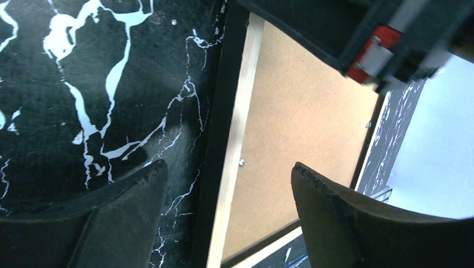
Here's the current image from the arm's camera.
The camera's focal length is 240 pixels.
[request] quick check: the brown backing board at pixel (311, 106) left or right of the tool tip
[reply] Right.
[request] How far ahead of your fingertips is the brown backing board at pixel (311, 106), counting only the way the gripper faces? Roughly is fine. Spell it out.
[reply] Four inches.
